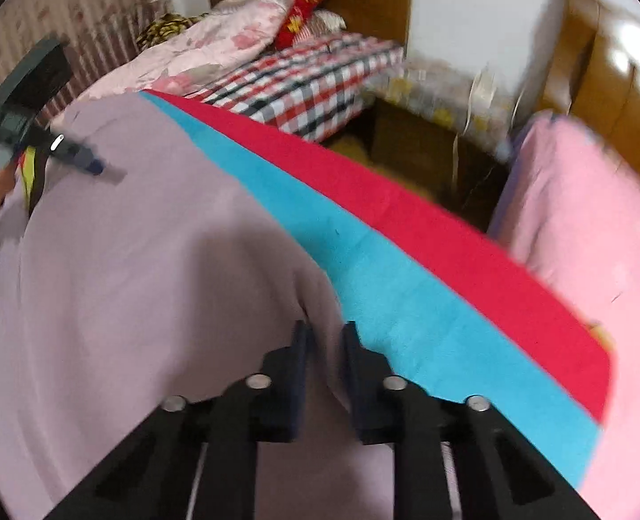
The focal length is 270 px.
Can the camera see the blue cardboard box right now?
Nope.
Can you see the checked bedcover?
Yep.
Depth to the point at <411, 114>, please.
About 82 cm.
